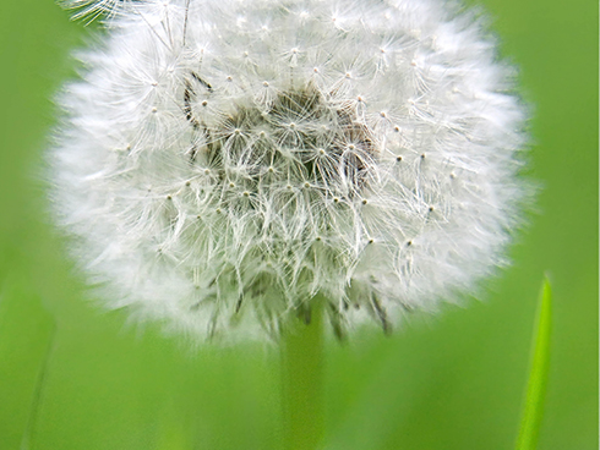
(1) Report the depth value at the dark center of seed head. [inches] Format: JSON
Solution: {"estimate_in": 5}
